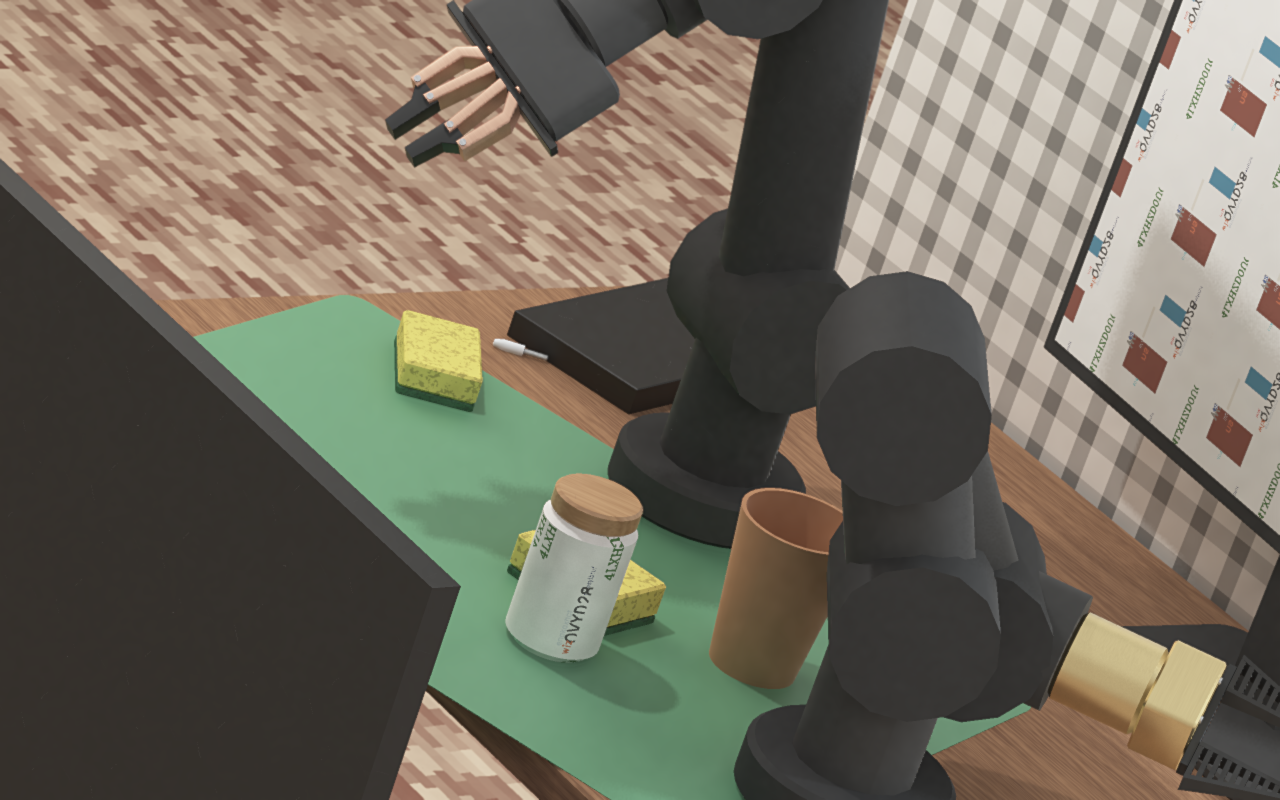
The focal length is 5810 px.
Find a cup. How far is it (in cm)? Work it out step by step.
Location: (774, 587)
Endpoints: (756, 686), (799, 492)
Span in the image = sqrt((799 - 756)**2 + (686 - 492)**2) = 199 px
Real span ~ 13.1 cm
Distance = focal length * real span / span in the image = 5810 * 13.1 / 199 = 382.5 cm
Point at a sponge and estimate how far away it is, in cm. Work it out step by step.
Location: (438, 361)
Endpoints: (394, 349), (481, 372)
Span in the image = sqrt((481 - 394)**2 + (372 - 349)**2) = 90 px
Real span ~ 6.4 cm
Distance = focal length * real span / span in the image = 5810 * 6.4 / 90 = 413.2 cm
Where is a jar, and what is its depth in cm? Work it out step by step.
Location: (574, 568)
Endpoints: (544, 657), (605, 479)
Span in the image = sqrt((605 - 544)**2 + (657 - 479)**2) = 188 px
Real span ~ 12.0 cm
Distance = focal length * real span / span in the image = 5810 * 12.0 / 188 = 370.9 cm
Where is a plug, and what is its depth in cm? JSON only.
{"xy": [517, 349], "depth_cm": 413.8}
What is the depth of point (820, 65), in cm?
382.5
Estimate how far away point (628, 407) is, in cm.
410.9
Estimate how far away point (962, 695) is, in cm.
357.3
